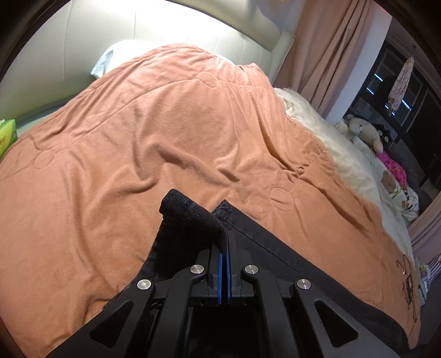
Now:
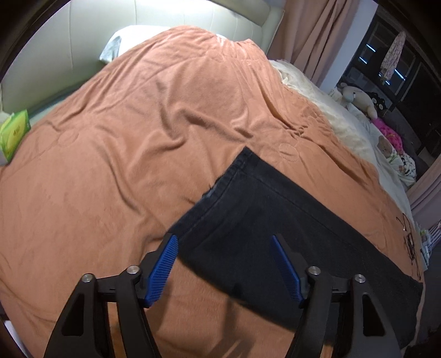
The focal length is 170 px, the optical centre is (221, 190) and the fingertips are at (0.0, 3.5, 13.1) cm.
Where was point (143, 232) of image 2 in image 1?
[87, 291]
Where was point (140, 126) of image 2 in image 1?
[111, 158]
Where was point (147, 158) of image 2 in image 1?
[108, 201]
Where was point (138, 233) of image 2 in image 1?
[83, 290]
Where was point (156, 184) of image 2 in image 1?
[112, 235]
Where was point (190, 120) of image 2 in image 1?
[164, 157]
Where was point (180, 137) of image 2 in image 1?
[149, 178]
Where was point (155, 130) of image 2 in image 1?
[125, 165]
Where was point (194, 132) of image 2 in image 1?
[167, 171]
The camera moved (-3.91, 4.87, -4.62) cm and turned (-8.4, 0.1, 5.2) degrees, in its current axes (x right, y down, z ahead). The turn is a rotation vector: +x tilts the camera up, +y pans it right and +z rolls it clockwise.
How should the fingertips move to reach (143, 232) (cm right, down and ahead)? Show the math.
In image 1: (87, 291)
Lens distortion: too large to triangulate
Estimated depth ≈ 17.0 cm
Right of the camera ≈ -8.6 cm
Down from the camera ≈ 4.6 cm
Offset = (right, down, depth) - fingertips = (-8.6, 4.6, 17.0) - (0.0, 3.5, 13.1) = (-8.6, 1.1, 3.9) cm
Between the fingers? no
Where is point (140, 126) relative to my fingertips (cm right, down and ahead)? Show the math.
In image 1: (111, 158)
Lens distortion: too large to triangulate
Estimated depth ≈ 27.0 cm
Right of the camera ≈ -14.9 cm
Down from the camera ≈ -11.7 cm
Offset = (right, down, depth) - fingertips = (-14.9, -11.7, 27.0) - (0.0, 3.5, 13.1) = (-14.9, -15.2, 13.9) cm
Between the fingers? no
